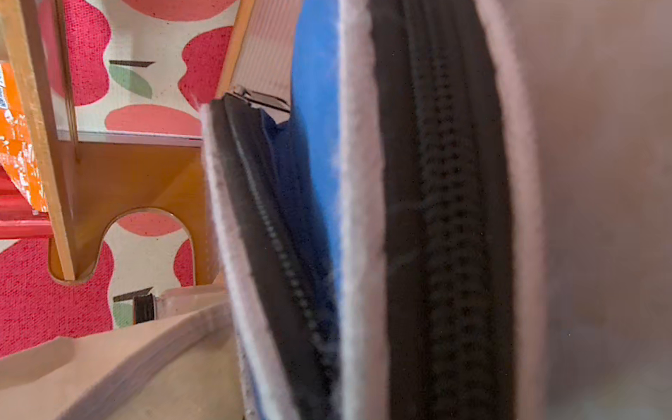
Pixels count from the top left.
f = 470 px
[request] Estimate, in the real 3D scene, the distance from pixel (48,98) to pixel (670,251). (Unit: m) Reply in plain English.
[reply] 0.303 m or so.
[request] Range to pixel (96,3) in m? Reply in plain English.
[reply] Close to 0.520 m.
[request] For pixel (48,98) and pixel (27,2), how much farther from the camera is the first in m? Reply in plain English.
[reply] Pixel (48,98) sits 0.061 m further back.
